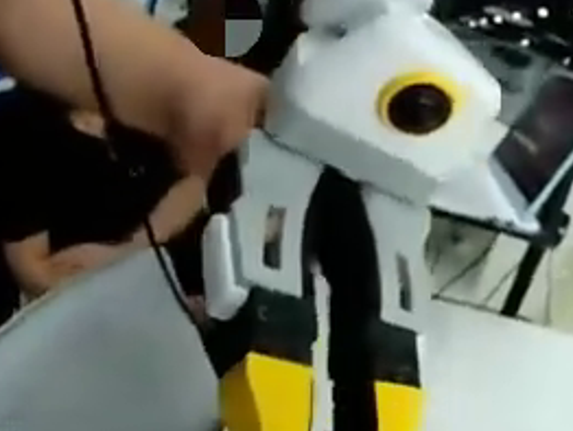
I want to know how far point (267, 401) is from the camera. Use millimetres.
116 mm

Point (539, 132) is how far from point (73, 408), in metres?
0.732 m

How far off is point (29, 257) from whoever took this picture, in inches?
28.0 in

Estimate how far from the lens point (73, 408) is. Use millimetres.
256 mm

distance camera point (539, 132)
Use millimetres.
669 mm

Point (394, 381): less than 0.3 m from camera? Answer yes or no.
yes

